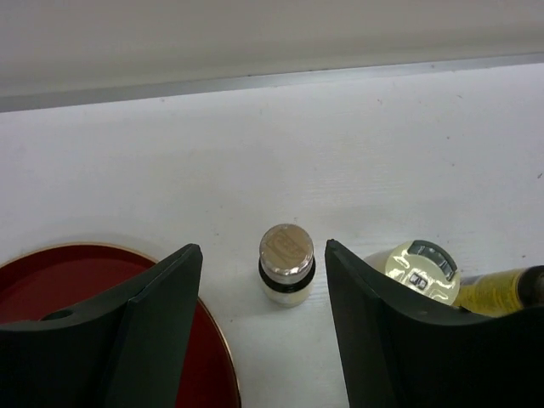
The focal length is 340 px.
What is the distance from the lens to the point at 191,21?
13.09 inches

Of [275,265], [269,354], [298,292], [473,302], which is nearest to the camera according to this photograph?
[275,265]

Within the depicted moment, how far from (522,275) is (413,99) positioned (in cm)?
23.5

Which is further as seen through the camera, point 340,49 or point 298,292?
point 340,49

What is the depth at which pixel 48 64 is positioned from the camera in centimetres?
38.0

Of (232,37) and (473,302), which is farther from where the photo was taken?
(232,37)

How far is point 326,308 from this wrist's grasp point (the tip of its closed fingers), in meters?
0.180

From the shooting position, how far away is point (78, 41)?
349mm

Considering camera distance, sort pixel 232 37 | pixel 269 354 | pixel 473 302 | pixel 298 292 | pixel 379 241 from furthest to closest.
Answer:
pixel 232 37 > pixel 379 241 > pixel 269 354 > pixel 473 302 > pixel 298 292

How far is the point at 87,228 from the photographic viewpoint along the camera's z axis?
0.339m

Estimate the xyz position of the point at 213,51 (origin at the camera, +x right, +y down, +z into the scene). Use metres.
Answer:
(-0.067, -0.175, 0.374)

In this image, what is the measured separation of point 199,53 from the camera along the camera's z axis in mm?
376

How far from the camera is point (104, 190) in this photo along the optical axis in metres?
0.353

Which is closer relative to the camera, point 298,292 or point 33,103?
point 298,292

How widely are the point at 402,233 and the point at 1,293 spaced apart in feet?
1.272

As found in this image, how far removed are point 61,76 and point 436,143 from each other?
0.439 meters

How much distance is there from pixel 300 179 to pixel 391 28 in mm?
190

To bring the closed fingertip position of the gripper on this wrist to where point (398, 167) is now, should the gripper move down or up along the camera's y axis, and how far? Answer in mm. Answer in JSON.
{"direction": "up", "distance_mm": 60}

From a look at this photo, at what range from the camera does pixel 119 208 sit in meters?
0.345

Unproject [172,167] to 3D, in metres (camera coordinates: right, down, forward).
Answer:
(-0.108, -0.042, 0.359)

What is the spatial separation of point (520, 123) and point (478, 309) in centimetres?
23.2

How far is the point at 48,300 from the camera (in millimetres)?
314

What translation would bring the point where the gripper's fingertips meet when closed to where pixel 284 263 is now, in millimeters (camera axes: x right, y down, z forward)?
(10, 9, 21)

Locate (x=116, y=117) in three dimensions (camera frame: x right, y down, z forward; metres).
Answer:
(-0.182, -0.103, 0.384)

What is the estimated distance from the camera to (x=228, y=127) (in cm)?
37.3

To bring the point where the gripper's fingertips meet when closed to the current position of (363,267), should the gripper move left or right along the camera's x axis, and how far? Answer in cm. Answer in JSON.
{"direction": "right", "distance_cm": 3.4}

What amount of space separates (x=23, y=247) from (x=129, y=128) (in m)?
0.164
